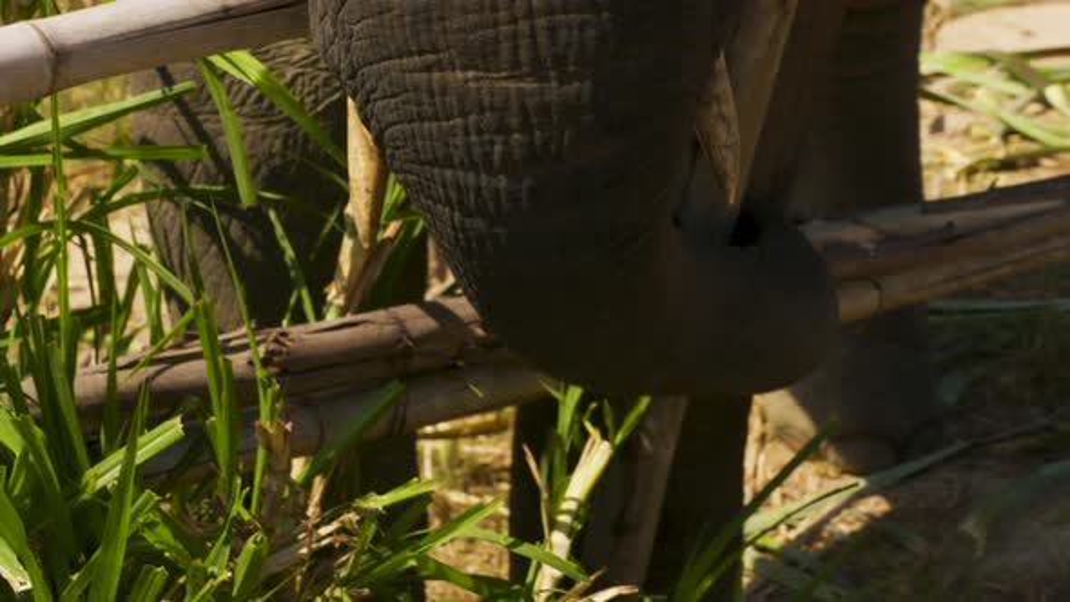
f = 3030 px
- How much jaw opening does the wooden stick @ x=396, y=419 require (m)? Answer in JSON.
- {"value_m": 0.05}
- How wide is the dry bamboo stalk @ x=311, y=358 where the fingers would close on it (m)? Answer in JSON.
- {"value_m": 0.07}
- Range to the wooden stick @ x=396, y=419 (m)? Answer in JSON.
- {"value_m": 3.16}
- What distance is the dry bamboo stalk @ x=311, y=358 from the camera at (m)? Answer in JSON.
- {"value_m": 3.09}
